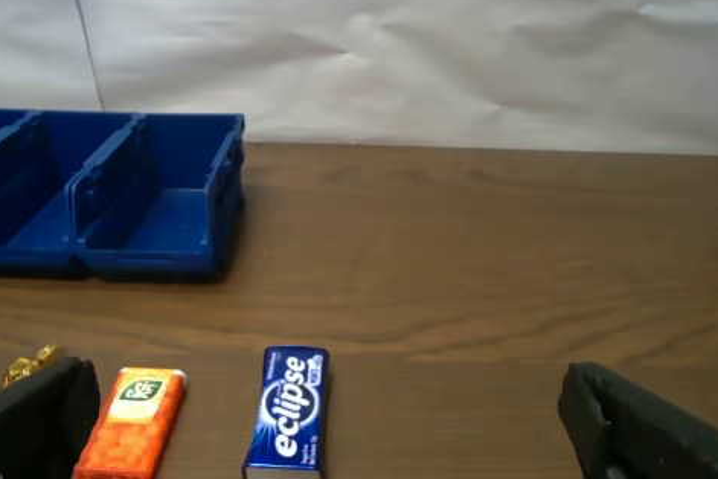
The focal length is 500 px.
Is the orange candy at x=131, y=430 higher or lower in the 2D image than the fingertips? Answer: lower
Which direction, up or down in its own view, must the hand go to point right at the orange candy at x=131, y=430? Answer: down
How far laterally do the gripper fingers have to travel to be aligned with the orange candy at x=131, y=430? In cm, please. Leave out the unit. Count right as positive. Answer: -10.5
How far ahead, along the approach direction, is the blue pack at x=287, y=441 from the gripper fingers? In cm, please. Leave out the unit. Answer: 8.4
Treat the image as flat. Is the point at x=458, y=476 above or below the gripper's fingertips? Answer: below
